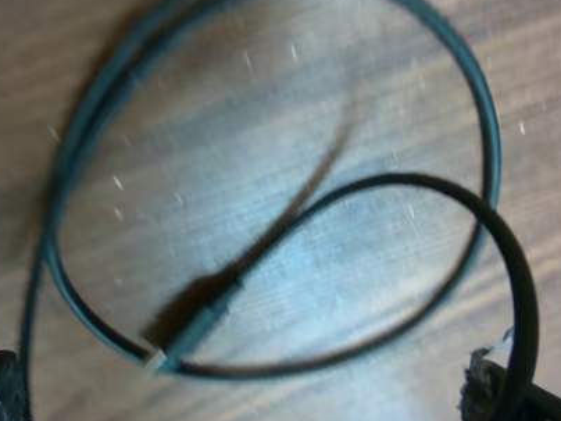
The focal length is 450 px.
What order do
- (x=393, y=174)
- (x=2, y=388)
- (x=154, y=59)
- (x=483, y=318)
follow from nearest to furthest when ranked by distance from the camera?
1. (x=2, y=388)
2. (x=154, y=59)
3. (x=393, y=174)
4. (x=483, y=318)

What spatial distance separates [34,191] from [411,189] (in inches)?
4.75

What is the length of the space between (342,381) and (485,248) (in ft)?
0.270

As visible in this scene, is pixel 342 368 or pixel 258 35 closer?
pixel 258 35

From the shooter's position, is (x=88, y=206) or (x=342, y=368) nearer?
(x=88, y=206)

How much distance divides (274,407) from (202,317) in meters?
0.066

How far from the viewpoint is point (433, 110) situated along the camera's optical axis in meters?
0.141

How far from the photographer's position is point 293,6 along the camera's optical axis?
4.71 inches

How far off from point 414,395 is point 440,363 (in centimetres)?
2.2

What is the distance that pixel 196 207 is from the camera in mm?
144

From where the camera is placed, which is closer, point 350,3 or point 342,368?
point 350,3

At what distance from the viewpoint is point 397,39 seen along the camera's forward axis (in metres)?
0.129

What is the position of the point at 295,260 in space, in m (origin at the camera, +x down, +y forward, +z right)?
(0.018, 0.161, 0.005)

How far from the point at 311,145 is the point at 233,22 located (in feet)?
0.138

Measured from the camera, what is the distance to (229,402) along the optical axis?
194 millimetres

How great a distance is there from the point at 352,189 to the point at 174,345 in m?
0.089

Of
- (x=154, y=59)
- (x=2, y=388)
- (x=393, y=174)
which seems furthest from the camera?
(x=393, y=174)

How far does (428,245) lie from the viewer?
16.7 cm

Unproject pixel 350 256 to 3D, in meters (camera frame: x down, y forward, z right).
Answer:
(0.017, 0.164, 0.025)

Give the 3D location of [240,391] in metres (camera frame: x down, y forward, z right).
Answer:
(0.078, 0.191, -0.017)

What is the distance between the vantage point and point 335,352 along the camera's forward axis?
0.188 m

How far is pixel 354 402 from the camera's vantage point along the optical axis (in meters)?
0.207

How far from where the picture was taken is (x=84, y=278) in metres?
0.150
